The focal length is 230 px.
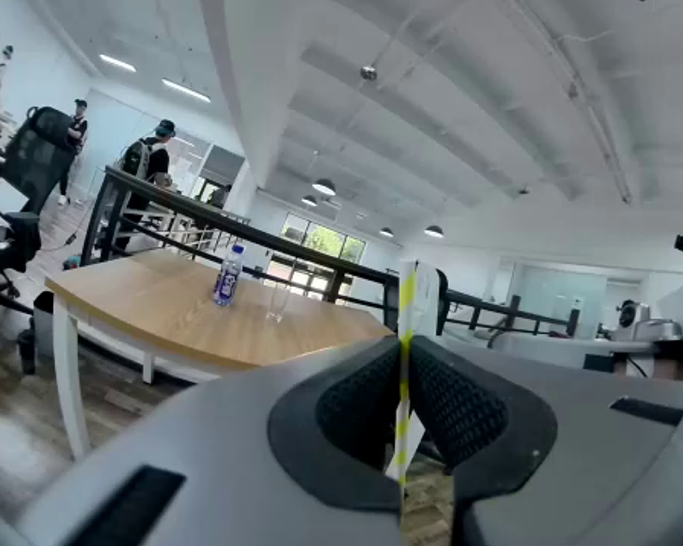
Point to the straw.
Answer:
(403, 366)

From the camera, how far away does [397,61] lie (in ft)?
8.38

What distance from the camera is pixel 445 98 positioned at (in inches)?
112.48

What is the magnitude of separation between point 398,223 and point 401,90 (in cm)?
465.4

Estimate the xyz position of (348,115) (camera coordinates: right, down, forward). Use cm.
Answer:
(0.3, -359.4, 457.2)

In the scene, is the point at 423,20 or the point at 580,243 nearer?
the point at 423,20

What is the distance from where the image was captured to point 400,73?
2.80 metres

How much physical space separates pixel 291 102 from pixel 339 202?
3.47 m

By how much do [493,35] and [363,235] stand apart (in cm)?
640.5

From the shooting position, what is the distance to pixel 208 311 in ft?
2.51

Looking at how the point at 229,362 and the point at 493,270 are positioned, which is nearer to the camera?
the point at 229,362

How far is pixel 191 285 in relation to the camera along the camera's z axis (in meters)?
0.91

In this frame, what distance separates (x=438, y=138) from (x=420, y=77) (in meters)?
1.50

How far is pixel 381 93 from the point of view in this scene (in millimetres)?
3453

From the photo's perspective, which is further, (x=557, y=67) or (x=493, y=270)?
(x=493, y=270)

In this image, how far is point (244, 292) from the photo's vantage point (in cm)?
112.1

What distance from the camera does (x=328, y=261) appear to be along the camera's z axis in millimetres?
1617

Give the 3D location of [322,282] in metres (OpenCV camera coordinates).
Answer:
(-0.735, 0.385, 9.096)
